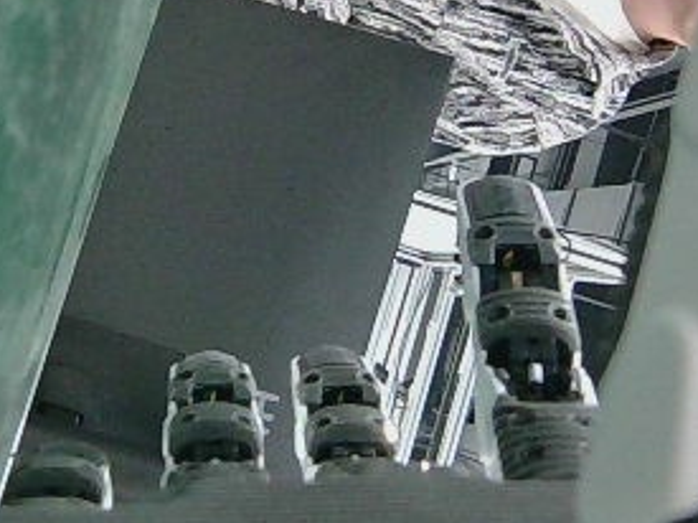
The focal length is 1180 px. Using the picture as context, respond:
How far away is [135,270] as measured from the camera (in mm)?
663

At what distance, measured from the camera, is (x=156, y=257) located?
2.175ft

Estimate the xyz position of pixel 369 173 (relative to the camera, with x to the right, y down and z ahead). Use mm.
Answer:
(11, -49, 662)

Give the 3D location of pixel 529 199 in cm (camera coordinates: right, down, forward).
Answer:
(3.1, -1.1, 20.5)

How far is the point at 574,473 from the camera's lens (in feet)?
0.542

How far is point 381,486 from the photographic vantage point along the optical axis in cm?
10.3

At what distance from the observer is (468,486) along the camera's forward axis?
4.06 inches

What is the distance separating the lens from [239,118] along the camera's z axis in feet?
2.163

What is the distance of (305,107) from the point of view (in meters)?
0.659

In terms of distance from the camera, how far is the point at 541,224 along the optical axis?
0.205 meters

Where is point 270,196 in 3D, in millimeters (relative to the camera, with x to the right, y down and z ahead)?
(-44, -37, 662)

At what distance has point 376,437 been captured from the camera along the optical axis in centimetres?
24.3
